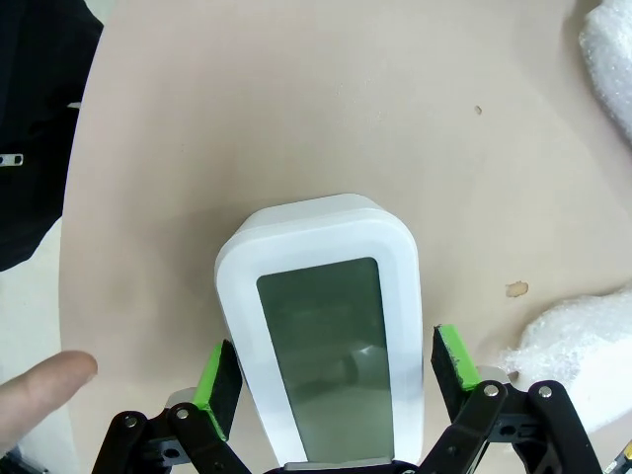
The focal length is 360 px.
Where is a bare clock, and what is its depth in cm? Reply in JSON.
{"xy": [318, 326], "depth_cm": 12.1}
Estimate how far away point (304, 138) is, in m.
0.146
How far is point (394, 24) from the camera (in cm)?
13.3
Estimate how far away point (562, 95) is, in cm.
14.3
